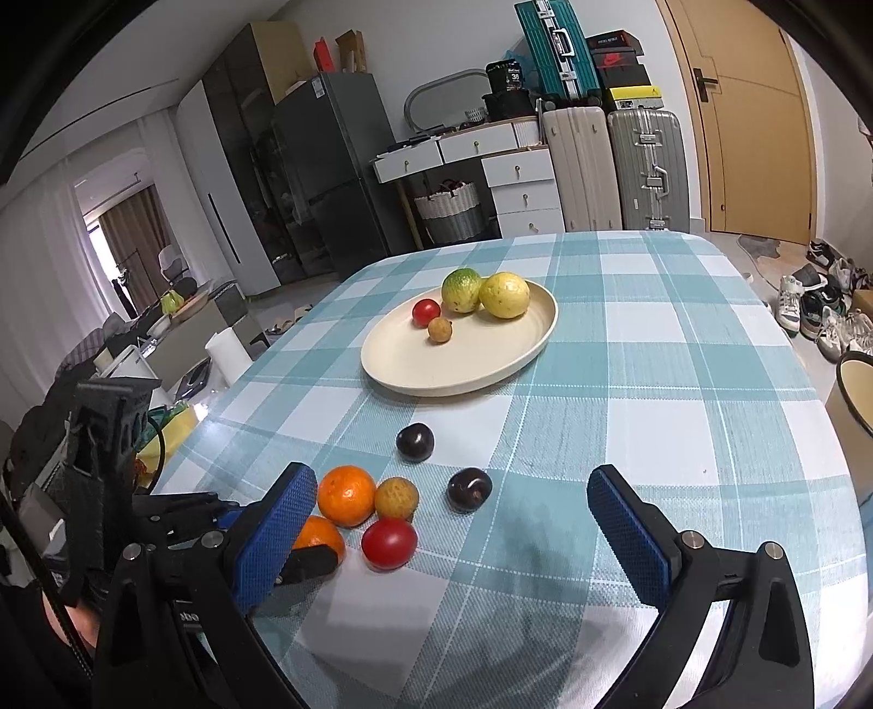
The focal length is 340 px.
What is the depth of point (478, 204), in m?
1.697
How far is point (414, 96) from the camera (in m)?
1.561
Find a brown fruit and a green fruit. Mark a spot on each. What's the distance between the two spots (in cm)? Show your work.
Brown fruit: at (441, 328), depth ≈ 32.8 cm
Green fruit: at (462, 284), depth ≈ 34.9 cm
Gap in the image plane ≈ 5.6 cm
Depth gap = 34.9 − 32.8 = 2.1 cm
Total distance = √(gap in the image plane² + depth gap²) = √(5.6² + 2.1²) = 6.0 cm
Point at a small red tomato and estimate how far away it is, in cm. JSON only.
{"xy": [389, 542], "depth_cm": 16.1}
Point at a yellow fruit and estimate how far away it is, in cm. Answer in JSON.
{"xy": [395, 493], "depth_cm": 18.6}
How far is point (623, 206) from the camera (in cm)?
128.5
